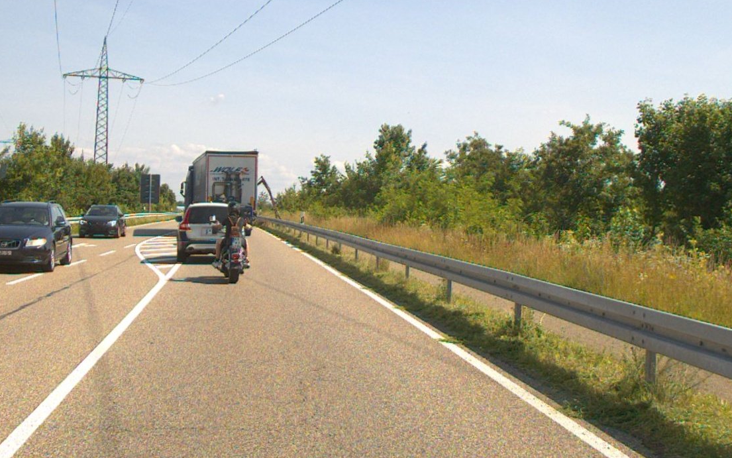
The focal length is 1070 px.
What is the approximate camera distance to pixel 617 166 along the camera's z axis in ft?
155

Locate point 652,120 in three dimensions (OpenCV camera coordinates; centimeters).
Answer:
(1034, -376, 3977)

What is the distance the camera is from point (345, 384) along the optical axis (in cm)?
911

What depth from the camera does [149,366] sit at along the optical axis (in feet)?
32.1

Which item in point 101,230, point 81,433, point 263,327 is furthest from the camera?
point 101,230

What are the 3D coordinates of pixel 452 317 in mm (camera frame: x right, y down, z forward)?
(1118, 1104, 14237)

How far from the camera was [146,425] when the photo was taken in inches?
286

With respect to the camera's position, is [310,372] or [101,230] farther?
[101,230]

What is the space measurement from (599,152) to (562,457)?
1785 inches

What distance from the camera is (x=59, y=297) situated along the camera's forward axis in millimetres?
16876

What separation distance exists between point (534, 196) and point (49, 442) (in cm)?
4563

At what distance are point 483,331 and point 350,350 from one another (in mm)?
2272

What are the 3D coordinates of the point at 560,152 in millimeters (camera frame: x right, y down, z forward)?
(8307, -3151, 46826)

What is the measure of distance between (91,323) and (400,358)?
14.8 ft

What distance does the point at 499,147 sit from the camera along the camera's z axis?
212 ft

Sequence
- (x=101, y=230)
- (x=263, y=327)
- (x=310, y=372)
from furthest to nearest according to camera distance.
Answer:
1. (x=101, y=230)
2. (x=263, y=327)
3. (x=310, y=372)

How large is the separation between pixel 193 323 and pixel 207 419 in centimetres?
613

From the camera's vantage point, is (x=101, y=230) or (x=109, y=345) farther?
(x=101, y=230)

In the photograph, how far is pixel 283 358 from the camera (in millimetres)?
10590

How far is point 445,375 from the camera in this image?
9.76 metres

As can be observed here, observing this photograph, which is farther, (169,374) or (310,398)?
(169,374)

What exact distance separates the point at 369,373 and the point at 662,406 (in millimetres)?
2860

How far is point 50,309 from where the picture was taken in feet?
48.6
